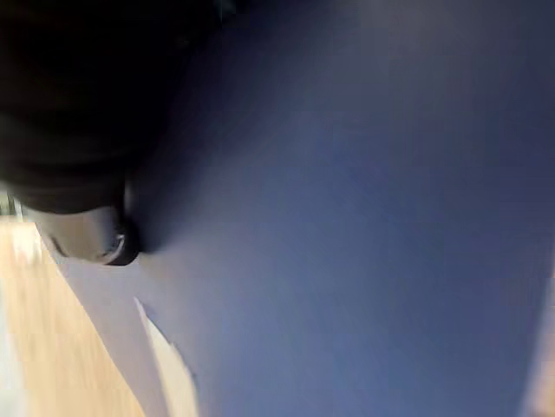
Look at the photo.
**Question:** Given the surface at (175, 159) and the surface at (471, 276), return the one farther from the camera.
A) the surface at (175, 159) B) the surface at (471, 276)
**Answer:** A

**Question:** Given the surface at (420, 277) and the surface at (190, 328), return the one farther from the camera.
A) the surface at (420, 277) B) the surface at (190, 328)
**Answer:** B

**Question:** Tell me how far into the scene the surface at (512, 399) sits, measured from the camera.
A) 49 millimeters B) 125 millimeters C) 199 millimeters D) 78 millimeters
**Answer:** A

